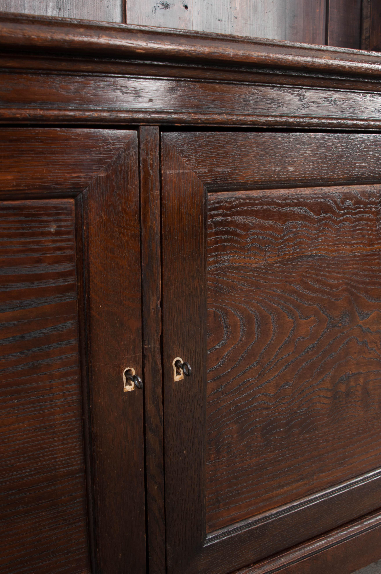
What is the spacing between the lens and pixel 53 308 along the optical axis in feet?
1.66

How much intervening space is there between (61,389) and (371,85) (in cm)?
60

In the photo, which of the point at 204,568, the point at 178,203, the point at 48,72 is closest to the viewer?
the point at 48,72

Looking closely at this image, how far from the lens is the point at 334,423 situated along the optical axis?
0.74 meters

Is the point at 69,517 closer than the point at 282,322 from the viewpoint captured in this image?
Yes

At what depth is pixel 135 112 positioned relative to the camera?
19.6 inches

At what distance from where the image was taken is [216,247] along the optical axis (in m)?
0.59

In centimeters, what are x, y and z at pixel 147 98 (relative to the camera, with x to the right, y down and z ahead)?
(-5, -21, 50)

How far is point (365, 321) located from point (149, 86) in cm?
50

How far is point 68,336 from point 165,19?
2.17 feet

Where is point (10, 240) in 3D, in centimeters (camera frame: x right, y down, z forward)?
(-19, -5, 47)

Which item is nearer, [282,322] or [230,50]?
[230,50]

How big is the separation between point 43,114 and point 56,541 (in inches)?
19.8

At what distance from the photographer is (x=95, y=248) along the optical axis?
512 millimetres

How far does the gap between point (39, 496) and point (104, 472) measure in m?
0.08

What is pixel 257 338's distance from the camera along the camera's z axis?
0.64m

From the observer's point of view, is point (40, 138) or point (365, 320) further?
point (365, 320)

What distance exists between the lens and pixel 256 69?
1.80ft

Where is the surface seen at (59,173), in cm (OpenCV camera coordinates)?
(-14, -12, 48)

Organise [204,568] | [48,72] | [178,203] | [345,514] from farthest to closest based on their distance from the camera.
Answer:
[345,514] > [204,568] > [178,203] > [48,72]

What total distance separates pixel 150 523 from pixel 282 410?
9.8 inches

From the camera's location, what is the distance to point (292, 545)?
0.73 metres

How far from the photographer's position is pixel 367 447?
0.79m
